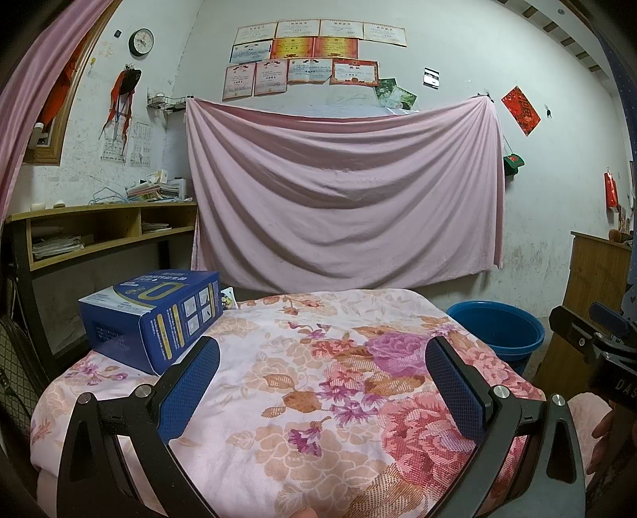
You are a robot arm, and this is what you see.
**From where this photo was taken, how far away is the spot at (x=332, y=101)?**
1139 millimeters

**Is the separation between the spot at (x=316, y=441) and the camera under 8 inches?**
yes

